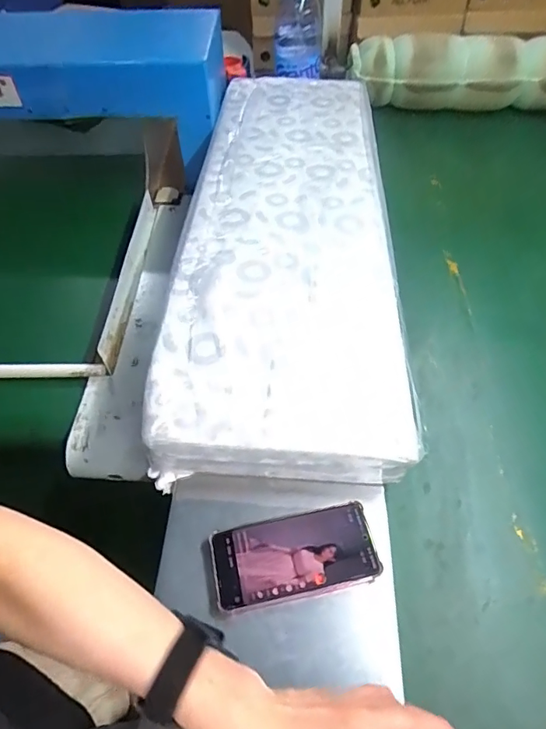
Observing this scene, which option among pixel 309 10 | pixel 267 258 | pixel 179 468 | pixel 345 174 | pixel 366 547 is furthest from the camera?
pixel 309 10

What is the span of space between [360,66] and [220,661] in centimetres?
122.6

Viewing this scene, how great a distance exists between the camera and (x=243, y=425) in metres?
0.50

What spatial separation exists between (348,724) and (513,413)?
1.540ft

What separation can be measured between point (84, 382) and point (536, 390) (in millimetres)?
652

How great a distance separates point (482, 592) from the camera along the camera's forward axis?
19.52 inches

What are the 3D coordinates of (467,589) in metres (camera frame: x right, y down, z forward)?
(0.204, 0.235, 0.498)

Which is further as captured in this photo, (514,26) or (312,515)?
(514,26)

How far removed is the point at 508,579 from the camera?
504mm

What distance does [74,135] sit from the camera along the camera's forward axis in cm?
105.6

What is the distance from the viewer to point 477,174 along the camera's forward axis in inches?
55.69

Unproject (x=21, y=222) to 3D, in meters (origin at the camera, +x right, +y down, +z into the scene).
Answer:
(-0.551, -0.311, 1.044)

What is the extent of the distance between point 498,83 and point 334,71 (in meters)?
0.38

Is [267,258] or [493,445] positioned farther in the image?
[267,258]

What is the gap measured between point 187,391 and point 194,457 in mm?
73

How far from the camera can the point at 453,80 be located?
43.14 inches

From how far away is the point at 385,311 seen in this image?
60.5 centimetres

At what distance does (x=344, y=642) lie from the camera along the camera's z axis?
0.44m

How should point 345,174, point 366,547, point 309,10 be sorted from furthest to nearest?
point 309,10, point 345,174, point 366,547

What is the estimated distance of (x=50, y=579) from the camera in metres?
0.29

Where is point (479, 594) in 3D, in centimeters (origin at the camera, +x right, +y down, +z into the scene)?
(21.4, 23.9, 49.4)

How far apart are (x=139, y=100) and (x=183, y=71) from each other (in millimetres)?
112

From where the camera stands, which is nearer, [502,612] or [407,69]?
[502,612]
